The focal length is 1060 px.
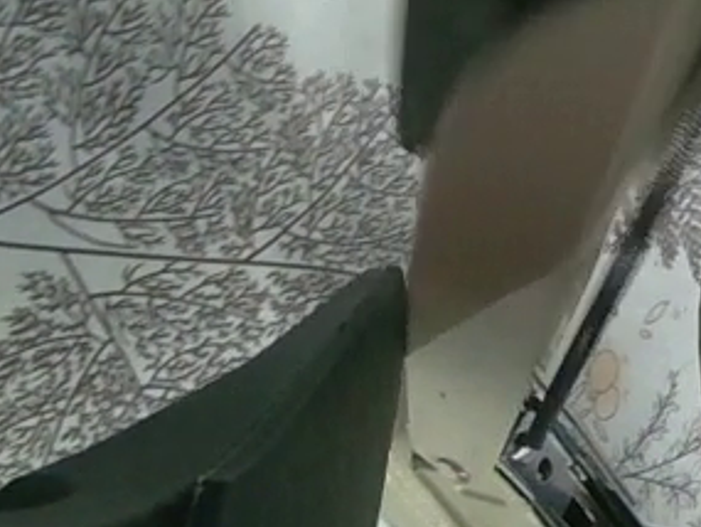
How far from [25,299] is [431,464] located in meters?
0.070

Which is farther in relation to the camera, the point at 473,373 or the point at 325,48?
the point at 325,48

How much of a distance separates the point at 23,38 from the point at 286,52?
1.61 inches

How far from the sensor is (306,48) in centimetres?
17.6

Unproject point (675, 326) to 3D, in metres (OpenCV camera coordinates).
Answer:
(0.078, 0.016, 0.249)

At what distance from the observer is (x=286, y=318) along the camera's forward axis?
18.2 cm

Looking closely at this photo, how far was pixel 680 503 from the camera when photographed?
258 millimetres

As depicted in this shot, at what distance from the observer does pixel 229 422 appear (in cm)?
9.6

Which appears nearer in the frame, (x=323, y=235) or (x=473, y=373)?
(x=473, y=373)

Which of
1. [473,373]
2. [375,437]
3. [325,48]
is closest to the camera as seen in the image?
[375,437]

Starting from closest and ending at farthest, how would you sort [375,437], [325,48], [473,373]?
[375,437] < [473,373] < [325,48]

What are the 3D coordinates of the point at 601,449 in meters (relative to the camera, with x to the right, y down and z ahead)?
(0.057, 0.042, 0.237)

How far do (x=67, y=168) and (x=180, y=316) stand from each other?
28 mm

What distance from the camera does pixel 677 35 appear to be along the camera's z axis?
88 millimetres

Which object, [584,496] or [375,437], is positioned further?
[584,496]

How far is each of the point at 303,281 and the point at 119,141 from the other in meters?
0.039

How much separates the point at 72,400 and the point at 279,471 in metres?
0.080

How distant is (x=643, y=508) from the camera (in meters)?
0.249

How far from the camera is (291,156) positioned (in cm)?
17.8

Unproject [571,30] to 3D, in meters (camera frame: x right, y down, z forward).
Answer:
(0.020, -0.021, 0.093)

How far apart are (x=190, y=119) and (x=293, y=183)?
0.069 ft

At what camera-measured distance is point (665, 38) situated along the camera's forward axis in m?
0.089

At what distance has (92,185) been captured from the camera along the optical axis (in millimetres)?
159
